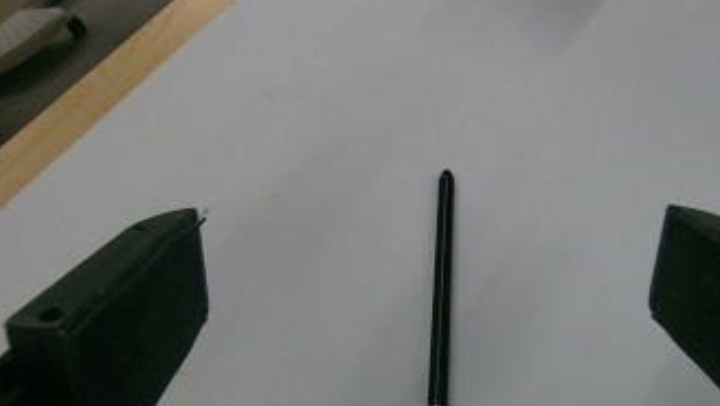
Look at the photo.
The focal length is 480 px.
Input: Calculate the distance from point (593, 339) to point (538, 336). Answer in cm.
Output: 1.9 cm.
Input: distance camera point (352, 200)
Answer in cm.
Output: 23.4 cm.
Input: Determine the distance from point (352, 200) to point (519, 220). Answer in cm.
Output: 7.9 cm.
